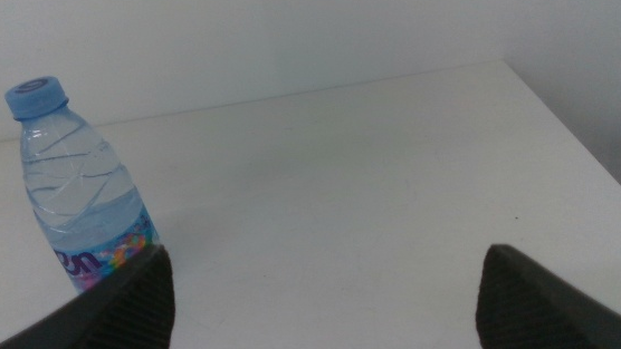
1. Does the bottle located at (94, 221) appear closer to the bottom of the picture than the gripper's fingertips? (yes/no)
No
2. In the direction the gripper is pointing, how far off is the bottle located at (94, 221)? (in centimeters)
19.0 centimeters
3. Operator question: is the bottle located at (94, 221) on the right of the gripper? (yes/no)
No
